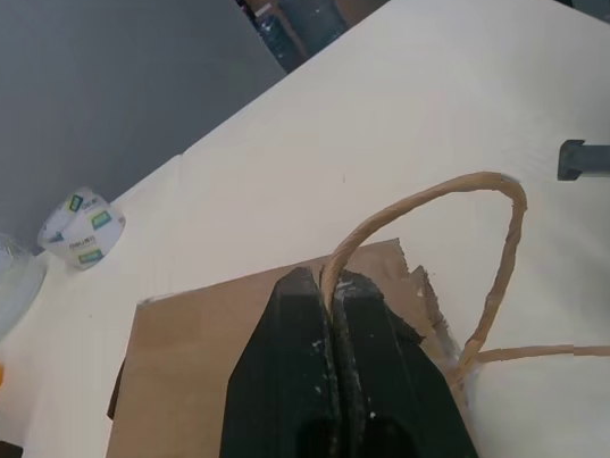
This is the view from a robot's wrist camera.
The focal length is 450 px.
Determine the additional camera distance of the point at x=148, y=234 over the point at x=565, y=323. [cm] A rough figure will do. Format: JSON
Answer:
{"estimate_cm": 30}
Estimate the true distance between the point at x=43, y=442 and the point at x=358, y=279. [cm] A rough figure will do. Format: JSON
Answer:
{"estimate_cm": 41}
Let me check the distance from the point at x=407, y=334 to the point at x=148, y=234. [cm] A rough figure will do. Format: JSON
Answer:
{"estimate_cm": 47}
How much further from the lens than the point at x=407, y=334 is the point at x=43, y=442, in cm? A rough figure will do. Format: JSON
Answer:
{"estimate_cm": 30}
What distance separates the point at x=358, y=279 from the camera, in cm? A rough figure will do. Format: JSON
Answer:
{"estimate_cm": 9}
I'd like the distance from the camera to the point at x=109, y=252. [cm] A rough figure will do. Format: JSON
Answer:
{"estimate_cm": 54}
